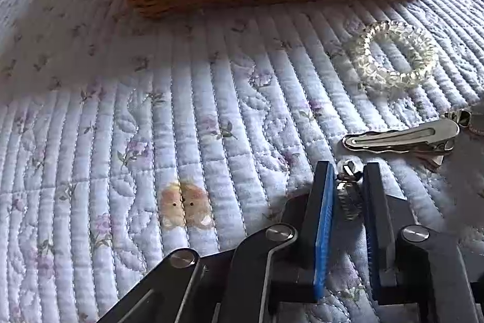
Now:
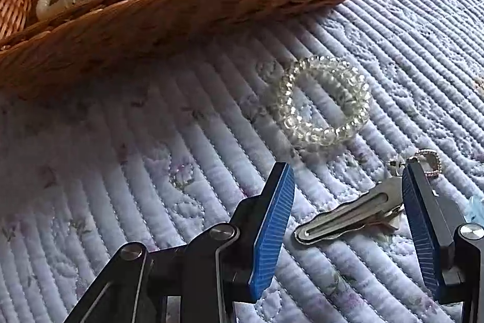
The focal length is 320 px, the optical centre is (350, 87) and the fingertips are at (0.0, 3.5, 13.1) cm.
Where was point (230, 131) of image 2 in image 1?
[310, 60]
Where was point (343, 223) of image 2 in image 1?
[389, 142]
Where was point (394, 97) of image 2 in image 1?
[460, 69]
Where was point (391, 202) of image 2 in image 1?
[438, 136]
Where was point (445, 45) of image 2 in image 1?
out of view
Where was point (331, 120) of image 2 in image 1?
[399, 70]
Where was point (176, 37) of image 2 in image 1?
out of view
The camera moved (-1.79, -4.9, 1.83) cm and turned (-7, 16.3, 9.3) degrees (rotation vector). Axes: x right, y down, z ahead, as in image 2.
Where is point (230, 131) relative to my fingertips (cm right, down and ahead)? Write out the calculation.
In image 1: (310, 60)
Lens distortion: small
Without the rotation = (310, 60) rotated by (7, -16.3, -9.3) degrees = (202, 31)
Disparity in y = 31 - 131 = -100 px
Pixels from centre = 31 - 87 = -56 px
Depth = (focal length × move down - pixels from centre × move ahead) / disparity = (320 × (-4.9) - (-56) × 1.83) / (-100) = (-1568 - (-102.48)) / (-100) = -1465.52 / (-100) = 14.7 cm
Right of the camera ≈ -5.8 cm
Down from the camera ≈ 2.1 cm
From the fingertips = (right, down, depth) - fingertips = (-5.8, 2.1, 14.7) - (0.0, 3.5, 13.1) = (-5.8, -1.4, 1.6) cm
Is that point where the fingertips would close? no
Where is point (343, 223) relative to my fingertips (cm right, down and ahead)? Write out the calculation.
In image 1: (389, 142)
Lens distortion: small
Without the rotation = (389, 142) rotated by (7, -16.3, -9.3) degrees = (303, 103)
Disparity in y = 103 - 223 = -120 px
Pixels from centre = 103 - 87 = 16 px
Depth = (focal length × move down - pixels from centre × move ahead) / disparity = (320 × (-4.9) - 16 × 1.83) / (-120) = (-1568 - 29.28) / (-120) = -1597.28 / (-120) = 13.3 cm
Right of the camera ≈ -0.3 cm
Down from the camera ≈ 6.0 cm
From the fingertips = (right, down, depth) - fingertips = (-0.3, 6.0, 13.3) - (0.0, 3.5, 13.1) = (-0.3, 2.5, 0.2) cm
Is that point where the fingertips would close? no
